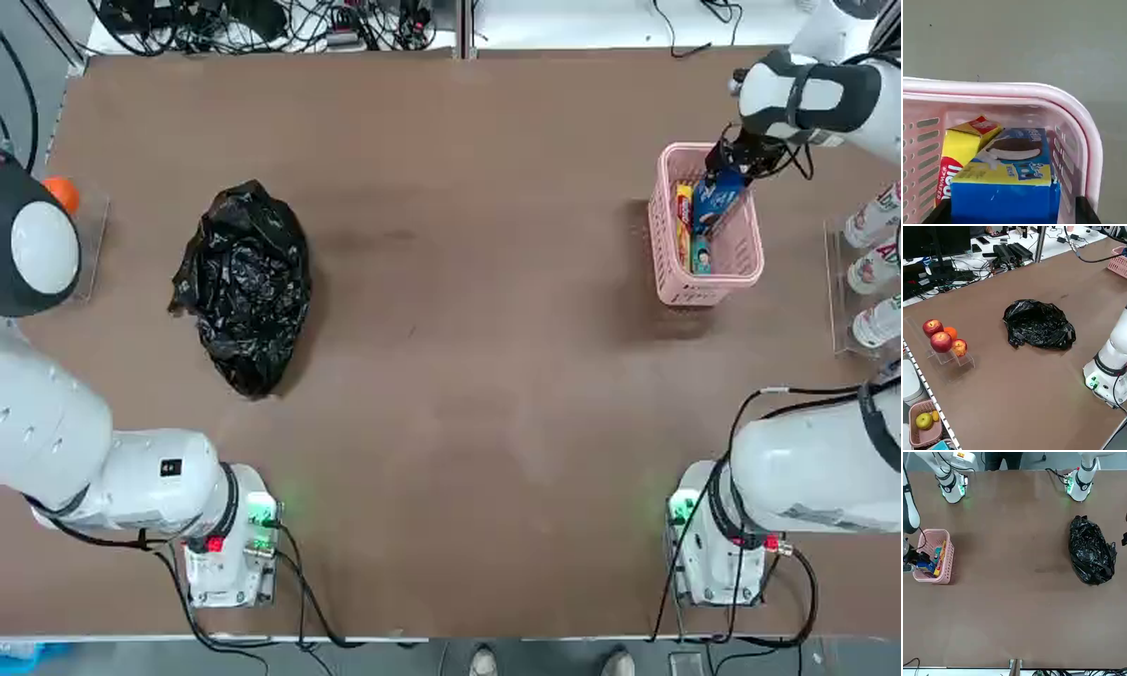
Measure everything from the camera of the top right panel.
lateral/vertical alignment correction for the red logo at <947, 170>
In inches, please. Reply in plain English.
Getting the TCP in line with the red logo at <947, 170> takes 2.8 inches left and 0.2 inches up.
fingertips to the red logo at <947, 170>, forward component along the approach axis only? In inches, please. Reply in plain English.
To be level with the red logo at <947, 170>, the gripper must still advance 2.1 inches.
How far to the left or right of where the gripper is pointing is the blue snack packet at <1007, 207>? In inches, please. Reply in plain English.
Measured left/right from the fingertips, the blue snack packet at <1007, 207> sits 0.1 inches left.
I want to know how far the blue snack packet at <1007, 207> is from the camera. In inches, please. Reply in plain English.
The camera sees the blue snack packet at <1007, 207> at a depth of 4.8 inches.
